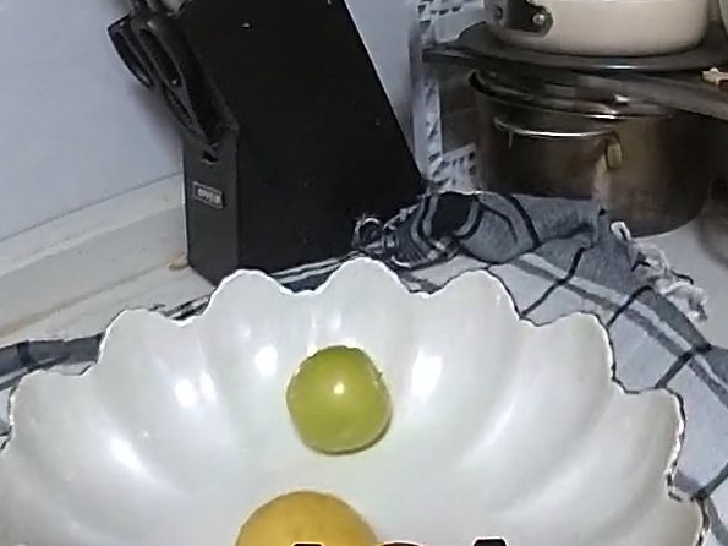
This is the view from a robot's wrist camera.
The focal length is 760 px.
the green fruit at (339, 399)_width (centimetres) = 4.6
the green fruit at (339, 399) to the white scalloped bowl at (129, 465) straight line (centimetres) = 10.7
